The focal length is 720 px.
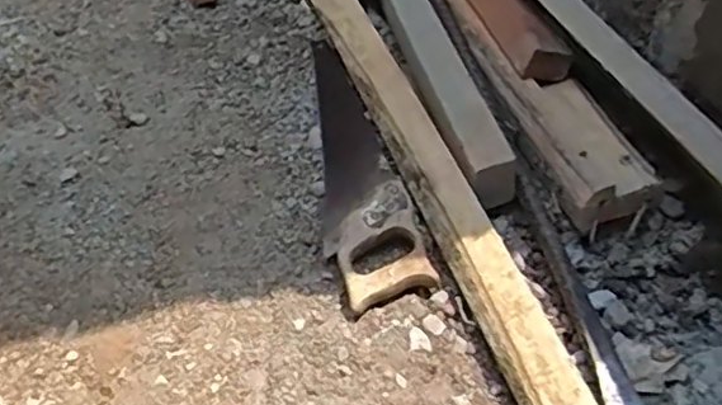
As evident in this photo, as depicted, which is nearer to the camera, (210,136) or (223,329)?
(223,329)

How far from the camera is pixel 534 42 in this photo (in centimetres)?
82.2

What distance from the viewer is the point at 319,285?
2.402ft

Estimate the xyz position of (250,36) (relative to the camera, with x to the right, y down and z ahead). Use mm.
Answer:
(-155, -233, 1016)

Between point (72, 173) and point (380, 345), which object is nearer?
point (380, 345)

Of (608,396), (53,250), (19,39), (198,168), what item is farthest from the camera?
(19,39)

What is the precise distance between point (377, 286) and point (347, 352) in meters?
0.070

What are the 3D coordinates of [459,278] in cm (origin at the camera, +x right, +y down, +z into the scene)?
(9.6, 7.4, 69.8)

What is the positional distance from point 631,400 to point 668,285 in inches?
7.20

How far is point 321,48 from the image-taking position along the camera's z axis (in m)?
0.967

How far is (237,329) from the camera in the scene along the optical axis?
0.697 metres

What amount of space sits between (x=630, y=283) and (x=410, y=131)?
289mm

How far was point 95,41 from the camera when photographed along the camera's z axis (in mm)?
1014

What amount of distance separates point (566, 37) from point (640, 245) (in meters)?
0.253

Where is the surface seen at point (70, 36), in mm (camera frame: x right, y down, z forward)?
(-408, -233, 1022)

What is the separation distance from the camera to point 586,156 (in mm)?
734

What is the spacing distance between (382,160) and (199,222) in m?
0.213

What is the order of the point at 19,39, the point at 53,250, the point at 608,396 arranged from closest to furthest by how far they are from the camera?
the point at 608,396
the point at 53,250
the point at 19,39

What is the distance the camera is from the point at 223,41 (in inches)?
39.53

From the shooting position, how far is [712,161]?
66.0cm

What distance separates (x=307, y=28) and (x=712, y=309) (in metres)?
0.617

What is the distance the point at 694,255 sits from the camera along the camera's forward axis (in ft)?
2.544
